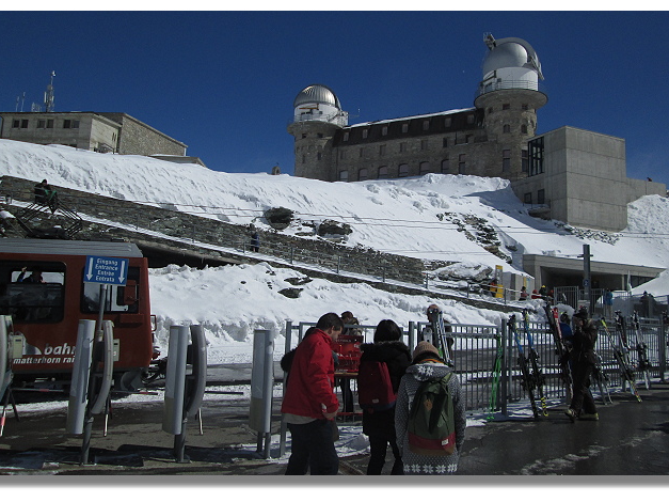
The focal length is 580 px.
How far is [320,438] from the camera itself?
485 cm

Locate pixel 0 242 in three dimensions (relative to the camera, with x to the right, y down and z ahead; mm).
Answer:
(-5559, -133, 9747)

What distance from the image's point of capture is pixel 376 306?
22447 millimetres

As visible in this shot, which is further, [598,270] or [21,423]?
[598,270]

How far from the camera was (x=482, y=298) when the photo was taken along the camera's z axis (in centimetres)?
2825

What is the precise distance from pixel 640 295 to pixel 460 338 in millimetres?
28780

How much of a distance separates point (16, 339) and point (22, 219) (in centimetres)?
1535

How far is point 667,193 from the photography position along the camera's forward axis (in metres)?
57.8

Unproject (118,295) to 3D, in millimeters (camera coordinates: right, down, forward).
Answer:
(-3775, 776, 10248)

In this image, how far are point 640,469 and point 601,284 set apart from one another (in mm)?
39324

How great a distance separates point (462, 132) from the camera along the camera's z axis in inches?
2739

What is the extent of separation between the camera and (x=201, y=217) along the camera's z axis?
27.9 meters

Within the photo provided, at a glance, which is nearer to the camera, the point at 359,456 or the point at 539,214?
the point at 359,456

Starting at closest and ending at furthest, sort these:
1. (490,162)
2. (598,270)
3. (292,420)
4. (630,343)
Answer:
(292,420) < (630,343) < (598,270) < (490,162)

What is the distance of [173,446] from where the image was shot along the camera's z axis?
6870mm

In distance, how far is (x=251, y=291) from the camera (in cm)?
2003

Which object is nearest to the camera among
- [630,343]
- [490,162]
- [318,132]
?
[630,343]

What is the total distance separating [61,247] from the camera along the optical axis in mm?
10096

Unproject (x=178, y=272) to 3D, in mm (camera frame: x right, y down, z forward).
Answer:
(-5464, 767, 20520)

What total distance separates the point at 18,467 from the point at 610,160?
5329 centimetres

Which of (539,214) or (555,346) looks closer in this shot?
(555,346)

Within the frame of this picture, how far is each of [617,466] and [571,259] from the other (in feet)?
122

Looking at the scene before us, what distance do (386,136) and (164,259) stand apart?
56.9 m
